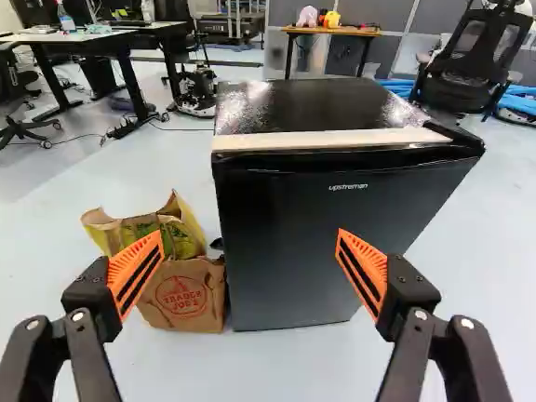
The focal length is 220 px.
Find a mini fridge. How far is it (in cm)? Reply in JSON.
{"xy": [315, 157], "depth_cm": 35.1}
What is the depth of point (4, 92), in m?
1.456
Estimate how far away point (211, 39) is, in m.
4.727
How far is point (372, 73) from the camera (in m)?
2.746
